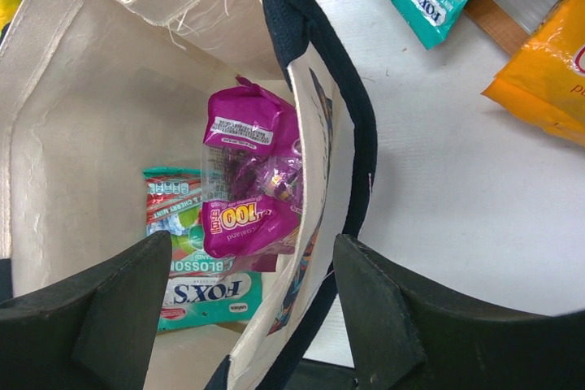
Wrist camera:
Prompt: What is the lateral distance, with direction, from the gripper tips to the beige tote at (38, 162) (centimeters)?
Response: left by 16.8

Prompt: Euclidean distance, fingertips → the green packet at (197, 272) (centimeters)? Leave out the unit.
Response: 23.9

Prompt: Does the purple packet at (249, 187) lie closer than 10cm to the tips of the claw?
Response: No

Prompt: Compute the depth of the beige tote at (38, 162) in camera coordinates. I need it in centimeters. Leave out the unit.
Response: 27.3

